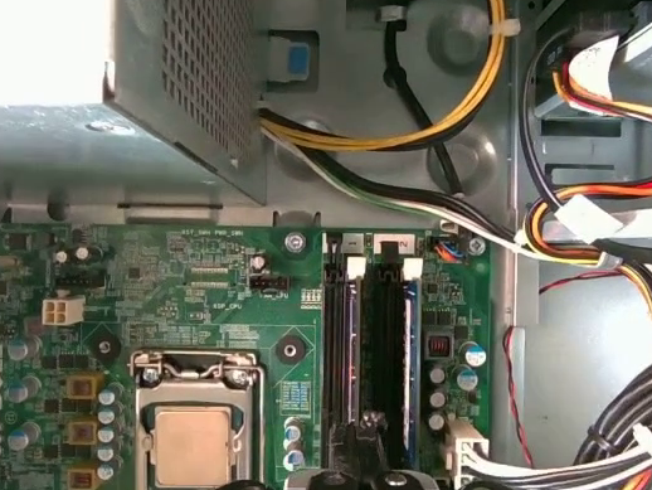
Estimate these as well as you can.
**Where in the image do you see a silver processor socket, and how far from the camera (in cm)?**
190,446, 19.4 centimeters

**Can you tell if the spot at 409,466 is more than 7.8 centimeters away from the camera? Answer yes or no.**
Yes

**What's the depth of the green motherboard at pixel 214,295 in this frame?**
Somewhere near 20.0 centimeters.

